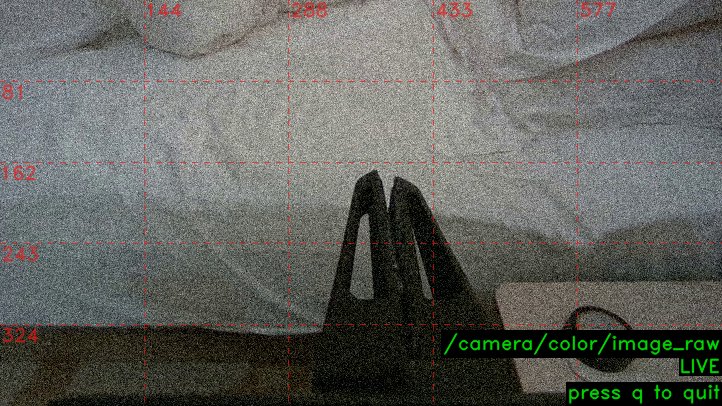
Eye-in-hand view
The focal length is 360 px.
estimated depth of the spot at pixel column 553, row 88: 16.6 inches
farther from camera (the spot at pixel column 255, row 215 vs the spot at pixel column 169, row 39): The spot at pixel column 169, row 39
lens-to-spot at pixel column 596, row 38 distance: 15.6 inches
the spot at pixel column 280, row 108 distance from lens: 19.8 inches
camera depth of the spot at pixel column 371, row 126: 18.2 inches
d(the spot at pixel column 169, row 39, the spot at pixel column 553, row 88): 24.2 inches
